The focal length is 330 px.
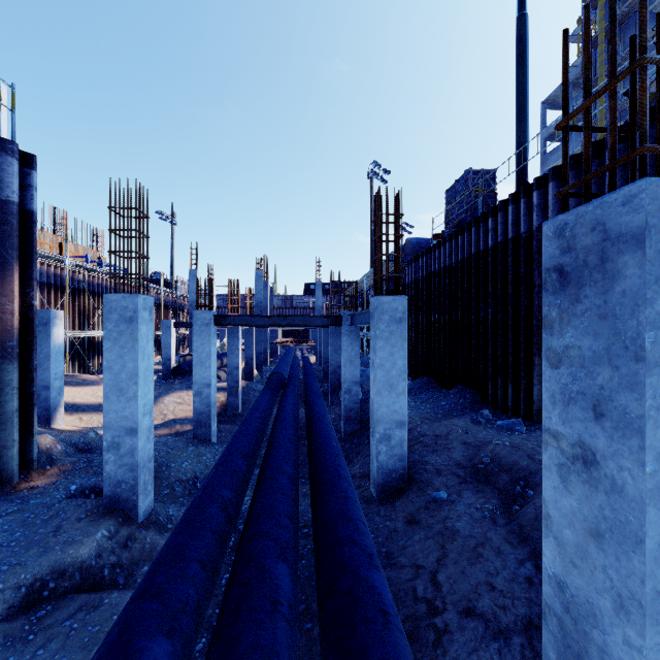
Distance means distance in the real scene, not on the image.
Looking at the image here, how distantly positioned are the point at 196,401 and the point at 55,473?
404 cm

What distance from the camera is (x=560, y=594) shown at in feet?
6.17

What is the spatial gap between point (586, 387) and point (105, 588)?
6.58 m

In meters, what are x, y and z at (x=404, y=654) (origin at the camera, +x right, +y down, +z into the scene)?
(0.52, 2.24, 2.28)

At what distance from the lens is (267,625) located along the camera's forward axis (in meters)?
2.43

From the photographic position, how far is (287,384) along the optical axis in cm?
1338

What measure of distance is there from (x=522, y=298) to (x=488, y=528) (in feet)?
20.6

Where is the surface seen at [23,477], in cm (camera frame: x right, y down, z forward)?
(-647, 312, 696)

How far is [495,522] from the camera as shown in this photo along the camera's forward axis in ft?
15.3

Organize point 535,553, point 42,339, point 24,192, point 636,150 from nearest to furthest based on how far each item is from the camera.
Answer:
point 636,150, point 535,553, point 24,192, point 42,339

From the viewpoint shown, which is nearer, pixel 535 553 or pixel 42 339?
pixel 535 553

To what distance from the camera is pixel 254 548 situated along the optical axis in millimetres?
3285

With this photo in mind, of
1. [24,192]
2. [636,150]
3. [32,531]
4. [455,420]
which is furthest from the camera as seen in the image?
[455,420]

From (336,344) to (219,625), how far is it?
13967mm

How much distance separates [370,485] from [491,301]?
6764mm

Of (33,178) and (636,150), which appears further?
(33,178)

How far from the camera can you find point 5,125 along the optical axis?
21.2m

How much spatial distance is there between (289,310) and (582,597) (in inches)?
2152

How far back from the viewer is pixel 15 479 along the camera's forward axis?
22.2 ft

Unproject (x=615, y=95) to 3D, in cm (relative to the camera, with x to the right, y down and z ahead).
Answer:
(142, -116, 164)

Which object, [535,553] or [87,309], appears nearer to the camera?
[535,553]

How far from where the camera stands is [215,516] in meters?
3.91

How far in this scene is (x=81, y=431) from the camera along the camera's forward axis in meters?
11.1
